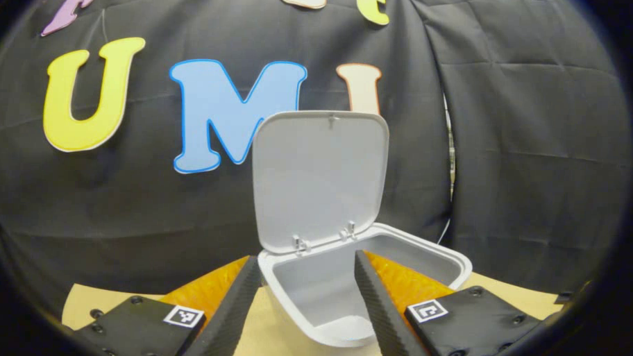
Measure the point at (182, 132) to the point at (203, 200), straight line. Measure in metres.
Approximately 0.202m.
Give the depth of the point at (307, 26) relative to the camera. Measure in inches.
Somewhere near 22.1in.
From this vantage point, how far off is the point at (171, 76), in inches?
The depth is 15.9in.
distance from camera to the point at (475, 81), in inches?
I'd estimate 24.0in.
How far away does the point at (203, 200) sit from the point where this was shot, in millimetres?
Somewhere near 516mm.
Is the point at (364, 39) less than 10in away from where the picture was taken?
No.
